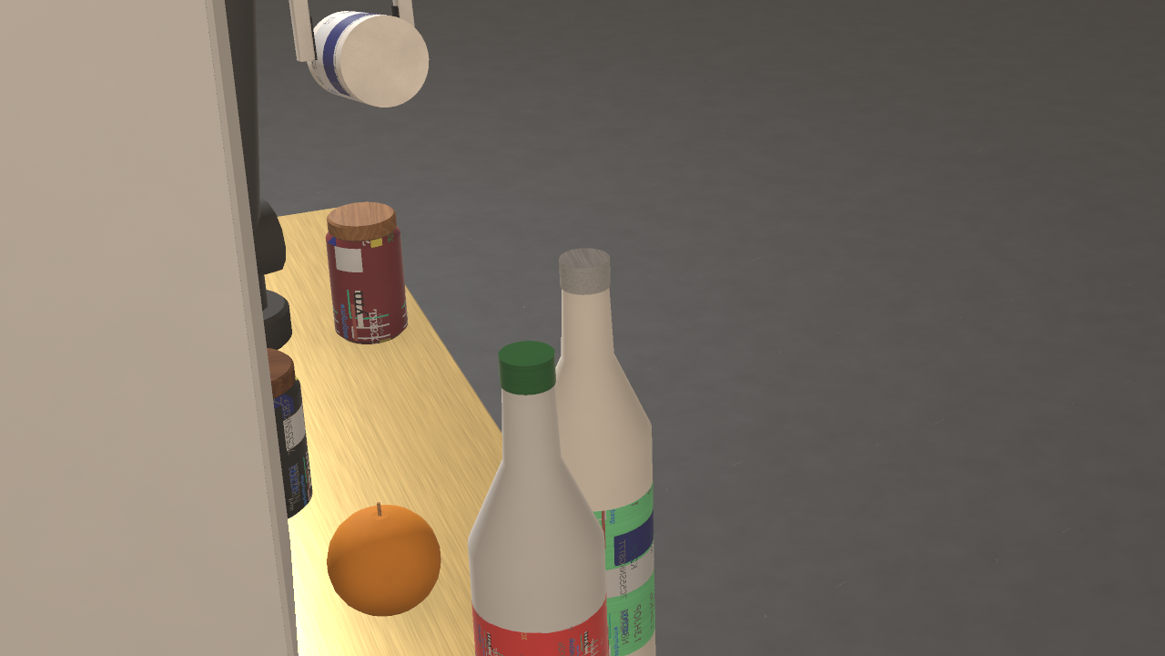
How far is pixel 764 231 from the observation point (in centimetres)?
340.2

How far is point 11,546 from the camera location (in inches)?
40.39

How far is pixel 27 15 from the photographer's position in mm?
901

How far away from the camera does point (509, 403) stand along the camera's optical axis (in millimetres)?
938

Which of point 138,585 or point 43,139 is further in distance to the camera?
point 138,585

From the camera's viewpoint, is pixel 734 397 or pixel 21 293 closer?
pixel 21 293

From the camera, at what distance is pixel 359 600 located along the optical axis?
1.22 m

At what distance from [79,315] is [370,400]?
22.77 inches

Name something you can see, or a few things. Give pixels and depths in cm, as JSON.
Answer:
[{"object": "bottle", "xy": [535, 530], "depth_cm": 95.1}]

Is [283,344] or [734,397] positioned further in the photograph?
[734,397]

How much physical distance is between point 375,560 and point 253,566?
0.16 metres

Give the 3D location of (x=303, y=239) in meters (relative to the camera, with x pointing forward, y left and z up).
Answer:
(1.875, 0.294, 0.094)

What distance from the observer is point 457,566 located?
4.271 ft

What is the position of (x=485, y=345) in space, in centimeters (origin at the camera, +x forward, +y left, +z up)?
(299.5, 16.3, -3.0)

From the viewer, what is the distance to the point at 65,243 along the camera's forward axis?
956mm

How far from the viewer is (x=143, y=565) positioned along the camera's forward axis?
104.7 cm

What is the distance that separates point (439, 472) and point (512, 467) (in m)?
0.48

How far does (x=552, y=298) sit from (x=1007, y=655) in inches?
48.28
